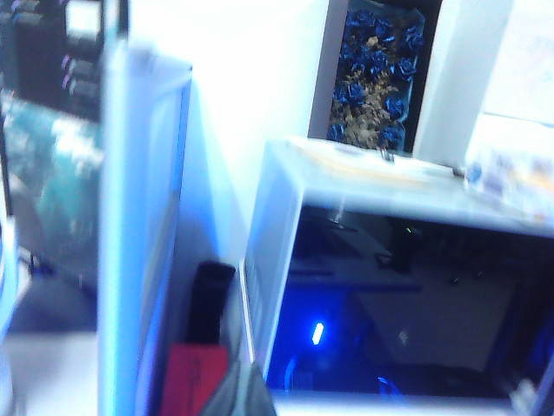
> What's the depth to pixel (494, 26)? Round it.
81 cm
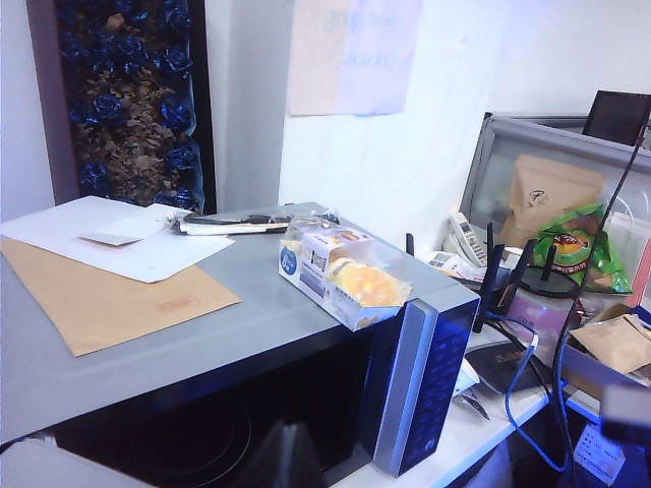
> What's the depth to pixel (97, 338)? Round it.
36 cm
